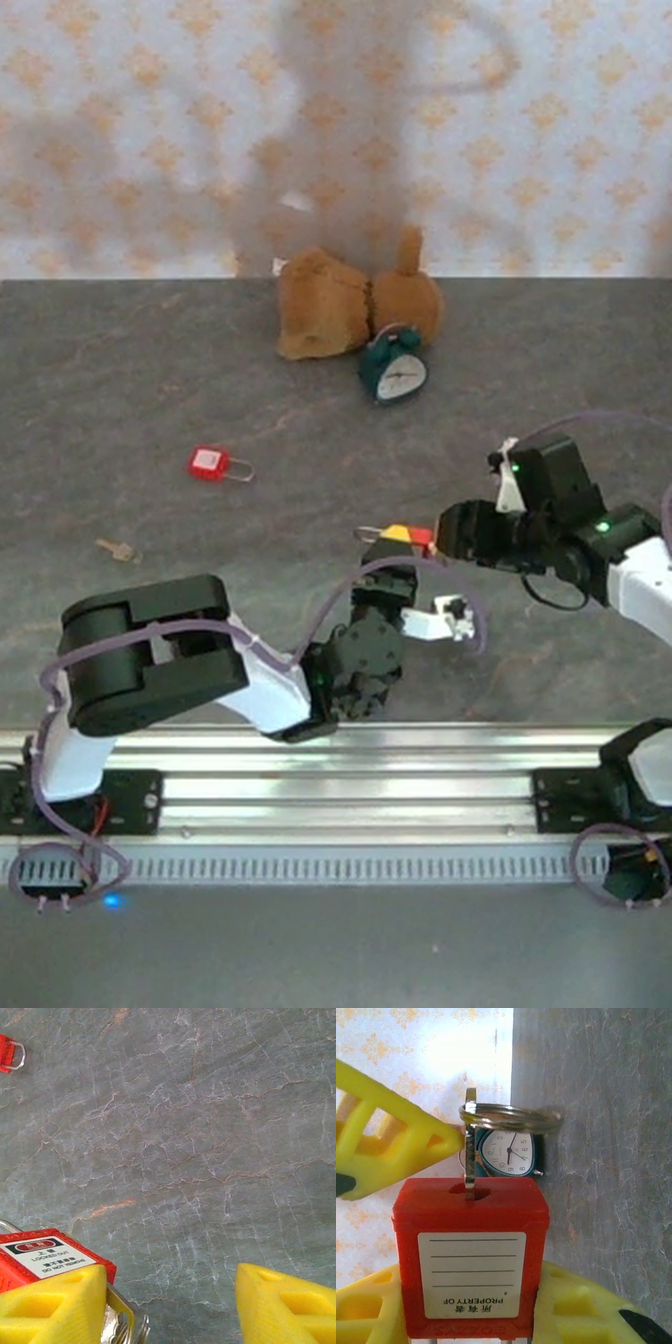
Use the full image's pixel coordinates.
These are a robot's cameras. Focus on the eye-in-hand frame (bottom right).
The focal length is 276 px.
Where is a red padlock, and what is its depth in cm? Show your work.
Location: (470, 1239)
Endpoints: (399, 1258), (542, 1258)
Apparent size = 542 − 399 = 143 px
True size ≈ 3.6 cm
Depth = focal length × true size / apparent size = 276 × 3.6 / 143 = 6.9 cm
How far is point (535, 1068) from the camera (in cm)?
40.7
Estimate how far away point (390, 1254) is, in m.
0.647
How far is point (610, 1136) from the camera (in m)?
0.212
